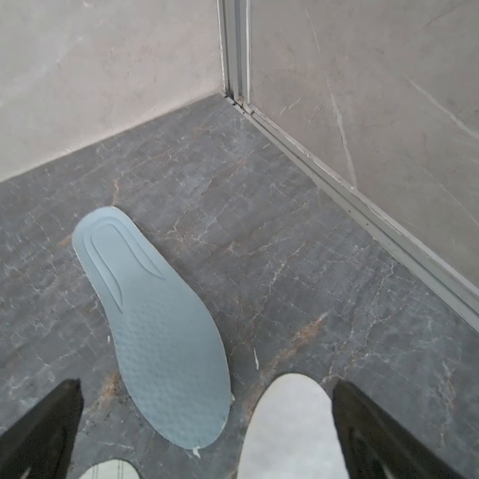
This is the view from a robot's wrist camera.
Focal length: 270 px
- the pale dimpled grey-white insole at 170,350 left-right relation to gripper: Left
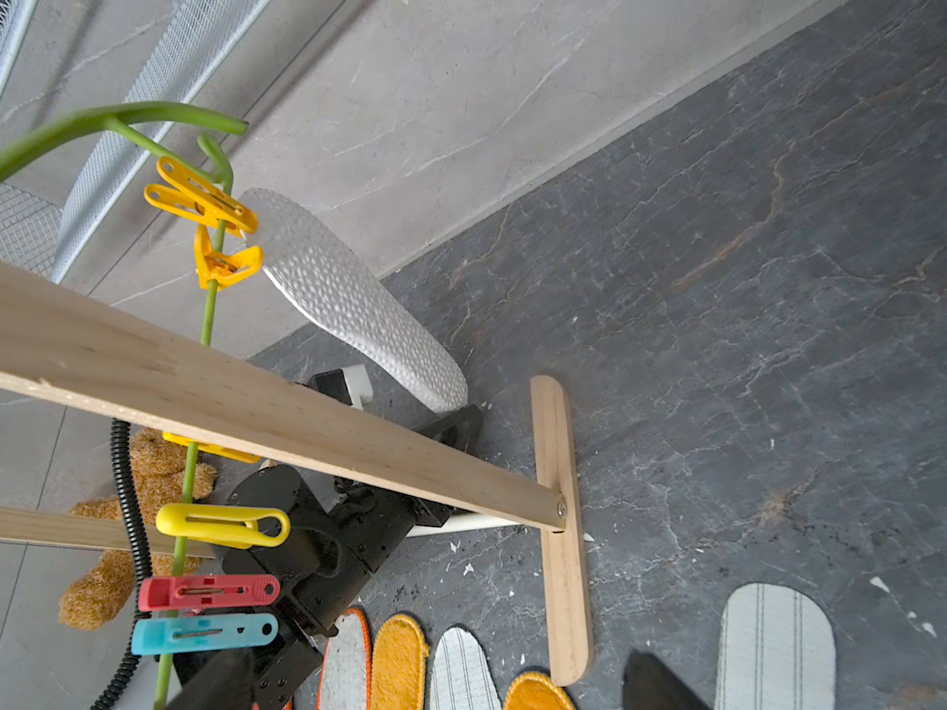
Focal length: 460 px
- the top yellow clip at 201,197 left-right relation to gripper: Left
